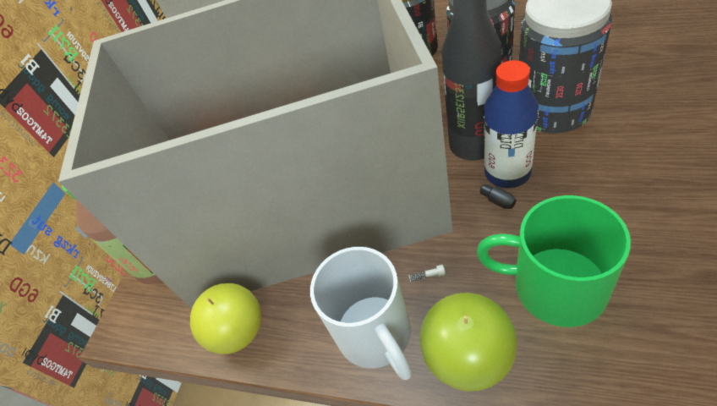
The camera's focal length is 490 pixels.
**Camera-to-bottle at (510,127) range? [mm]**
Around 486 millimeters.

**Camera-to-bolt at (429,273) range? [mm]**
Around 502 millimeters.

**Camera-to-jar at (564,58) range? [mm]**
Around 505 millimeters.

